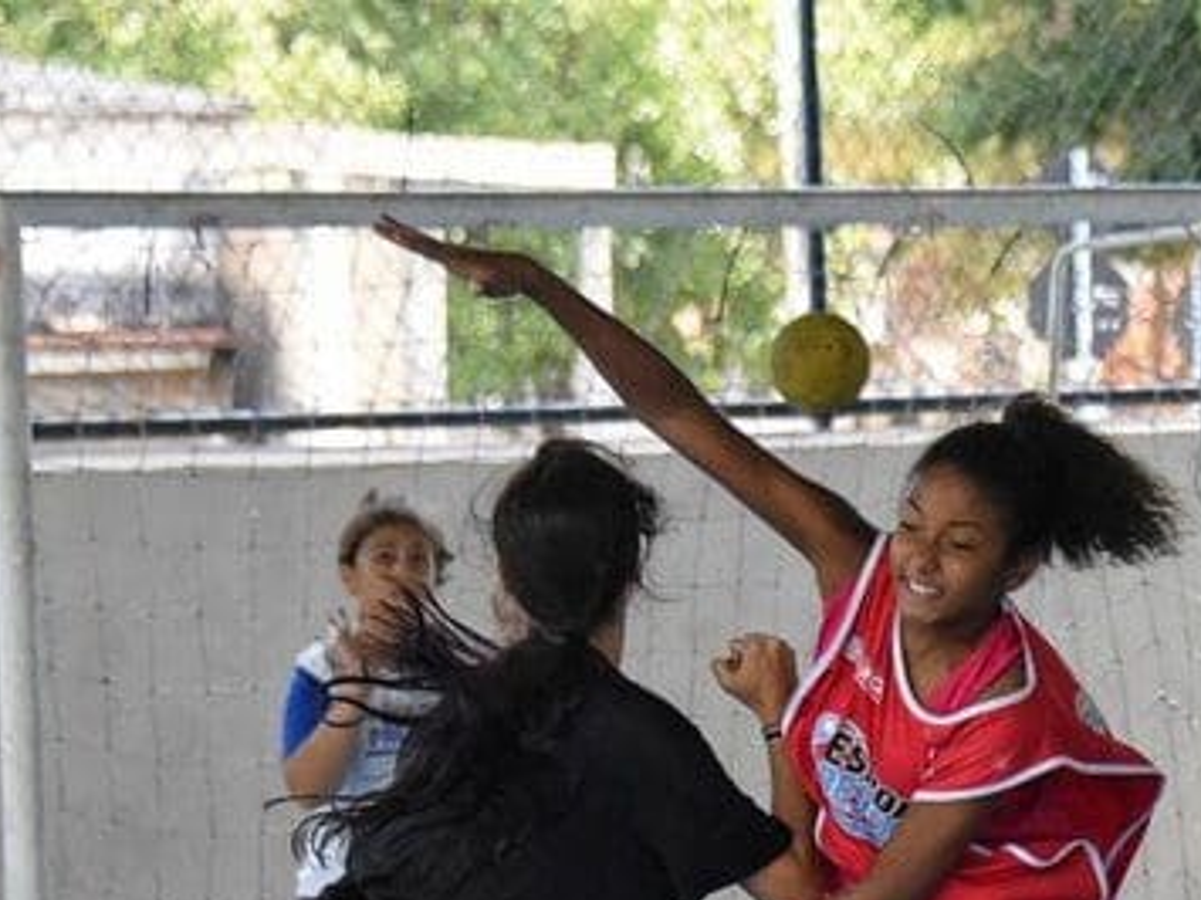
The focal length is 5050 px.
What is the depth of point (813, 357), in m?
10.055
